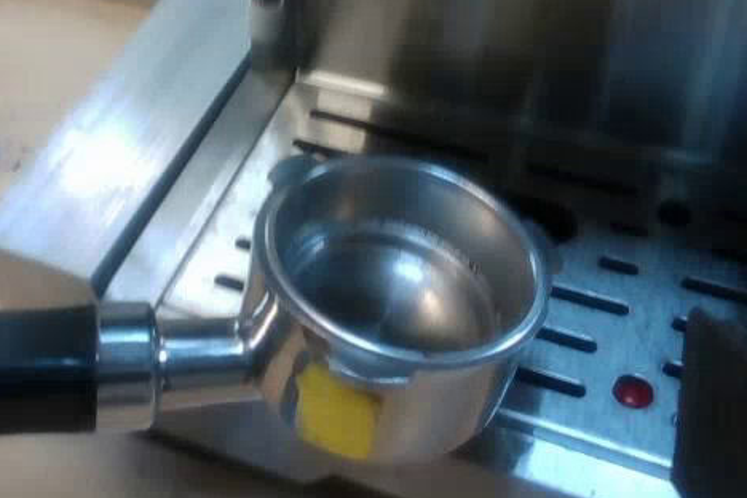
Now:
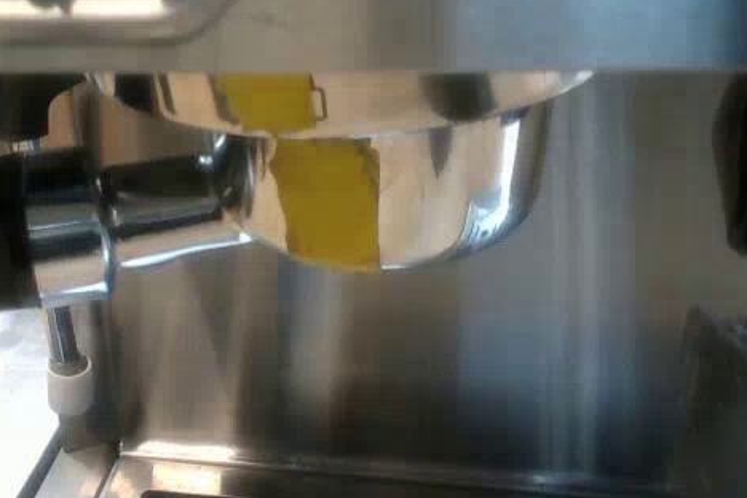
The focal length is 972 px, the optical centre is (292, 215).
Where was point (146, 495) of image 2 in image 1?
[313, 113]
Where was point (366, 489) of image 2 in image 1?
[487, 134]
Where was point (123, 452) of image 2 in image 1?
[298, 79]
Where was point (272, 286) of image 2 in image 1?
out of view
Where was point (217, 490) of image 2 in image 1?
[368, 118]
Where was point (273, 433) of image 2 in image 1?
[420, 81]
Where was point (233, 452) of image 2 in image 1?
[387, 92]
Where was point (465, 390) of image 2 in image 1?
[585, 66]
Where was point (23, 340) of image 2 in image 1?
out of view
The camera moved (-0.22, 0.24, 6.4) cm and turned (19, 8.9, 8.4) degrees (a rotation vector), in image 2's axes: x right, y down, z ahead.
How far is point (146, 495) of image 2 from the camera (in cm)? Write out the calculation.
Match in image 1: (313, 113)
Lens distortion: small
Corrected for the turn = (313, 113) rotated by (-19, -8.9, -8.4) degrees = (168, 449)
Parallax in y = 449 - 495 = -46 px
Pixels from centre = 449 - 215 = 234 px
Depth = (focal length × move down - pixels from centre × move ahead) / parallax = (972 × 0.24 - 234 × 6.4) / (-46) = (233.28 - 1497.6) / (-46) = -1264.32 / (-46) = 27.5 cm
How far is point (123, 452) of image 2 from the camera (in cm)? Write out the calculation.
Match in image 1: (298, 79)
Lens distortion: small
Corrected for the turn = (298, 79) rotated by (-19, -8.9, -8.4) degrees = (148, 416)
Parallax in y = 416 - 452 = -36 px
Pixels from centre = 416 - 215 = 201 px
Depth = (focal length × move down - pixels from centre × move ahead) / parallax = (972 × 0.24 - 201 × 6.4) / (-36) = (233.28 - 1286.4) / (-36) = -1053.12 / (-36) = 29.3 cm
